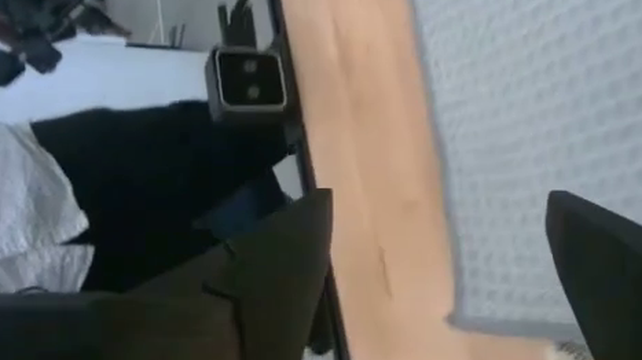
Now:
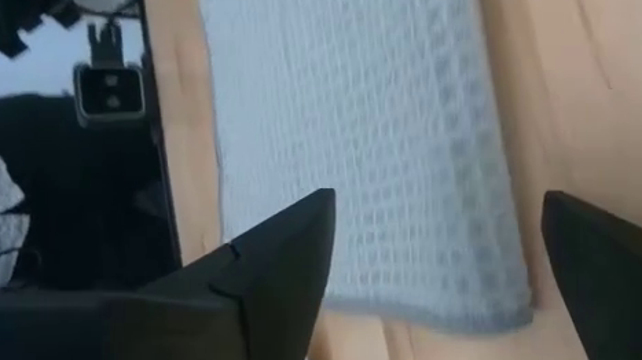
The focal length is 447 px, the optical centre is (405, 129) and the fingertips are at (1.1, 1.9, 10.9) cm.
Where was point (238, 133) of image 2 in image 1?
[475, 109]
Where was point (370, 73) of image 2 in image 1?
out of view
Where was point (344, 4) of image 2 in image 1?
out of view
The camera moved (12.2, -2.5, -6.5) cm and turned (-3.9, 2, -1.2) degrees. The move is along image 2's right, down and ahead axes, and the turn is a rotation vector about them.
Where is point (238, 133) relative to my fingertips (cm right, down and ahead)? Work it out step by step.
Same point in image 1: (475, 109)
Lens distortion: small
Without the rotation = (475, 109) rotated by (3.9, -2, 1.2) degrees = (460, 80)
Parallax in x = 460 - 238 = 222 px
Pixels from centre = 460 - 405 = 55 px
Depth = (focal length * move right - pixels from centre * move ahead) / parallax = (447 * 12.2 - 55 * (-6.5)) / 222 = (5453.4 - (-357.5)) / 222 = 5810.9 / 222 = 26.2 cm
Right of the camera = (x - centre x) * depth / focal length = (238 - 405) * 26.2 / 447 = -9.8 cm
Down from the camera = (y - centre y) * depth / focal length = (133 - 129) * 26.2 / 447 = 0.2 cm
From the fingertips = (right, down, depth) - fingertips = (-9.8, 0.2, 26.2) - (1.1, 1.9, 10.9) = (-10.9, -1.7, 15.3) cm
Would closing now pinch that exact spot? no
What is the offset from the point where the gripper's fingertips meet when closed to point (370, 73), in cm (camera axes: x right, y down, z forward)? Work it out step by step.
Same point in image 1: out of view, so can't triangulate
Depth by eye ~ 16.7 cm
Right of the camera = (x - centre x) * depth / focal length = (370 - 405) * 16.7 / 447 = -1.3 cm
Down from the camera = (y - centre y) * depth / focal length = (73 - 129) * 16.7 / 447 = -2.1 cm
From the fingertips = (right, down, depth) - fingertips = (-1.3, -2.1, 16.7) - (1.1, 1.9, 10.9) = (-2.4, -4.0, 5.8) cm
Would closing now pinch that exact spot? no
